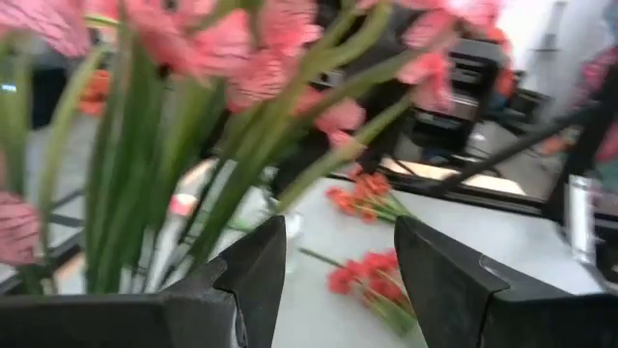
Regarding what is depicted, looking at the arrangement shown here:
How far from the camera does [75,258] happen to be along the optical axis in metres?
0.414

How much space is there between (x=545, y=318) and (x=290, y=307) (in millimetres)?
368

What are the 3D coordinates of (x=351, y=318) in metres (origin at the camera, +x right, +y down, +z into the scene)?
(0.048, 0.170, 0.376)

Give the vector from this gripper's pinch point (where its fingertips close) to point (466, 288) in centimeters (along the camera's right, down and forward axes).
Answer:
(2.2, 0.4, -4.4)

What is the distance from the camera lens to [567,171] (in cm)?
56.7

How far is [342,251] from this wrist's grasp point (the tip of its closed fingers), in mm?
383

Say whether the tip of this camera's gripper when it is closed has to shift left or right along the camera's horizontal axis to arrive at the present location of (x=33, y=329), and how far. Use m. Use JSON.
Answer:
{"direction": "left", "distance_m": 0.043}

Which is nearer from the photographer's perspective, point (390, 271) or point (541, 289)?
point (541, 289)

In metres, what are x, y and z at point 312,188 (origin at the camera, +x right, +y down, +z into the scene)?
(0.001, 0.024, 0.633)

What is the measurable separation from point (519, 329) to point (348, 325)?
0.350 metres

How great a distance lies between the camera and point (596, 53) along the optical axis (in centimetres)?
280.4

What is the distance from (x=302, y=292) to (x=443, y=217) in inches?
12.60

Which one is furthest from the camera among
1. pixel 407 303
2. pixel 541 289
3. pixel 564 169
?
pixel 564 169

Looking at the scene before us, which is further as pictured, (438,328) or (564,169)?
(564,169)

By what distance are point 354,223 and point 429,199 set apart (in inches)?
7.36

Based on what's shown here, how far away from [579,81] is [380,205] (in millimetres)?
3531

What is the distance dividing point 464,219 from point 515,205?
14.1 cm

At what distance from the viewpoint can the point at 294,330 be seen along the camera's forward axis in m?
0.356

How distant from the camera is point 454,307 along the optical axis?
2.76 inches

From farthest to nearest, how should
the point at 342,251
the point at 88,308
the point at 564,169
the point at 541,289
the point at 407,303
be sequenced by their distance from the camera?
the point at 564,169 > the point at 342,251 > the point at 407,303 > the point at 541,289 > the point at 88,308

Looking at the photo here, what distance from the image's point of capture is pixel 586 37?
9.664ft

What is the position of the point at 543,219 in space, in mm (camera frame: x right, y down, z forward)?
(449, 83, 602)

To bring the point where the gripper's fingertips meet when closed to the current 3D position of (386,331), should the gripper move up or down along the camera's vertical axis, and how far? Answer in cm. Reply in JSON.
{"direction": "down", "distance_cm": 16.1}

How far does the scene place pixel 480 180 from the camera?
2.387 ft

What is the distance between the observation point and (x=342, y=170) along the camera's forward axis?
0.688 m

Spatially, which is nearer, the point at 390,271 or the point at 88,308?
the point at 88,308

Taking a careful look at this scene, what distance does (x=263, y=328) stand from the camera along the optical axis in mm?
77
